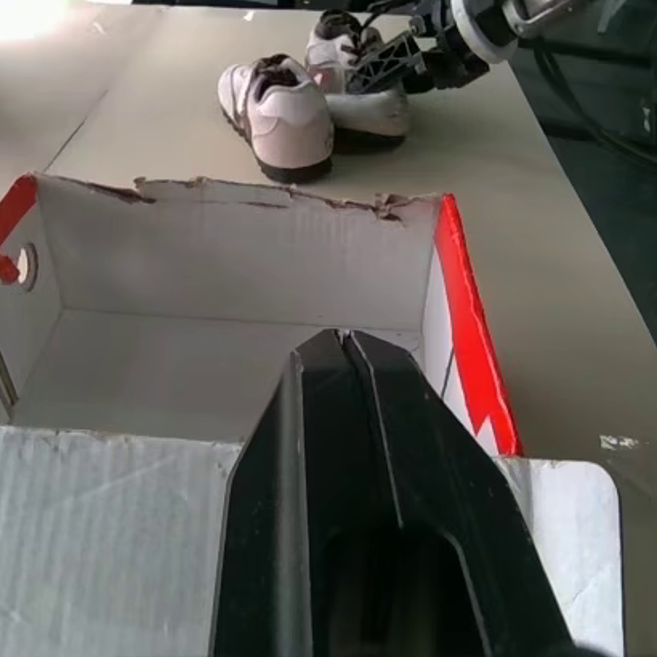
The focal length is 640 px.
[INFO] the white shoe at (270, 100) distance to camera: 39 centimetres
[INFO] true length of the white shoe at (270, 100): 9 centimetres
